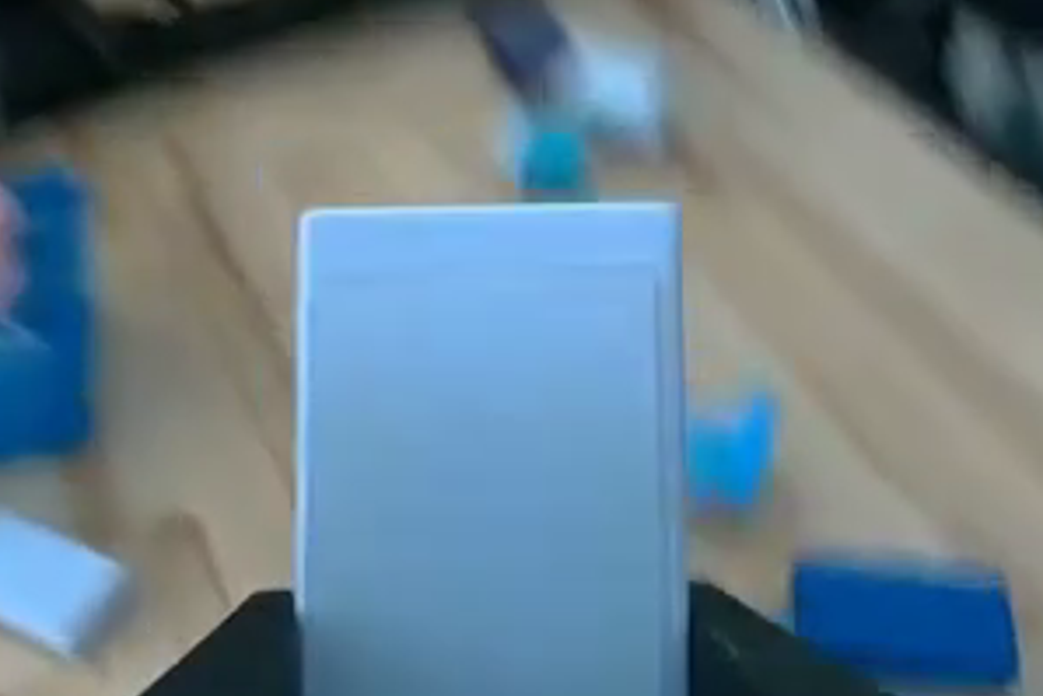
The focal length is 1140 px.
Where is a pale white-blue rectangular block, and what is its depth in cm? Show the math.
Position in the image: (488, 316)
Endpoints: (299, 557), (684, 557)
Size in pixels = 684 - 299 = 385 px
Physical size ≈ 3.4 cm
Depth = focal length * physical size / size in pixels = 1140 * 3.4 / 385 = 10.1 cm
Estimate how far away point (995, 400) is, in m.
0.402
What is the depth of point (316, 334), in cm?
10.6
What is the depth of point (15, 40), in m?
0.557
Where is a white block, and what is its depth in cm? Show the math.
Position in the image: (19, 571)
Endpoints: (6, 626), (53, 532)
Size in pixels = sqrt((53 - 6)^2 + (626 - 532)^2) = 105 px
Physical size ≈ 3.5 cm
Depth = focal length * physical size / size in pixels = 1140 * 3.5 / 105 = 38.0 cm
